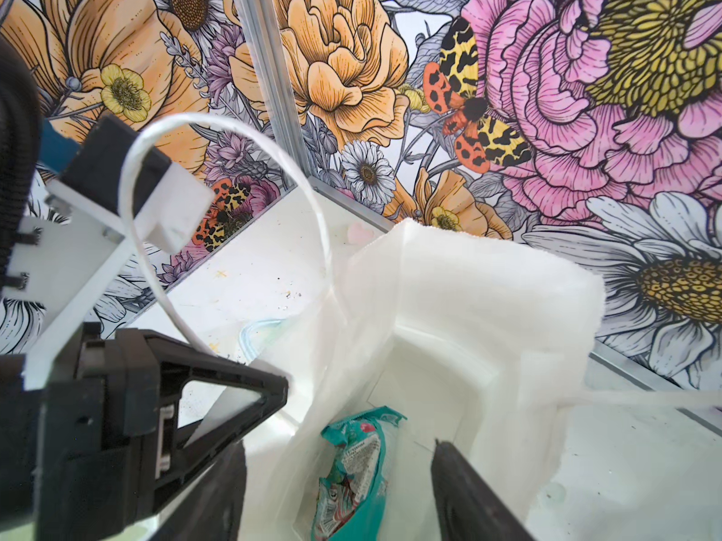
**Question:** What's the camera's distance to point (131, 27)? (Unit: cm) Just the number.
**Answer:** 37.5

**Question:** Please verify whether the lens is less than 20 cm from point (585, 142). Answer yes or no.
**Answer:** no

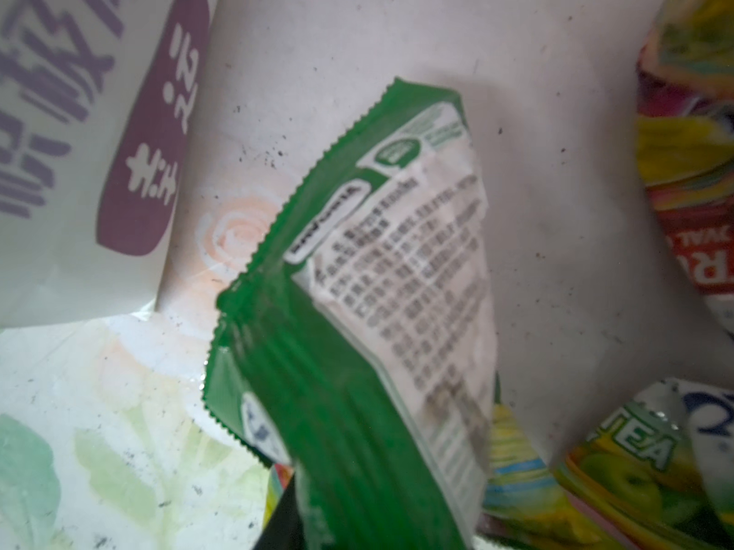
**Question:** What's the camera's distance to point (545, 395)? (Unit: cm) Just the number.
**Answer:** 12.5

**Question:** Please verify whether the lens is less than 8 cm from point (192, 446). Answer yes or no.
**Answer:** no

